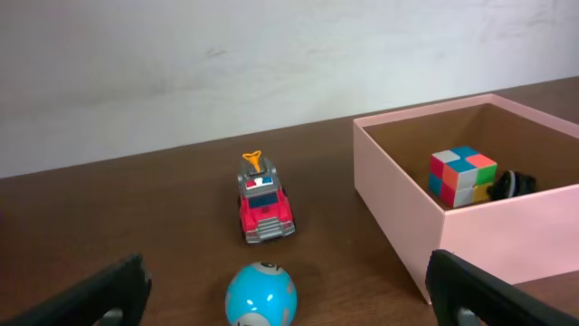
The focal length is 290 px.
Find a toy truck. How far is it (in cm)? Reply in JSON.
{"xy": [268, 223], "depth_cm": 32.7}
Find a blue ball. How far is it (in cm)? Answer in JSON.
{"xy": [262, 295], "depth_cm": 22.7}
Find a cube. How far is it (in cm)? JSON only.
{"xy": [463, 170], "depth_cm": 32.9}
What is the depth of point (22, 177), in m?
0.60
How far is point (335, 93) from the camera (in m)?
0.62
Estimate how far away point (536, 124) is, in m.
0.32
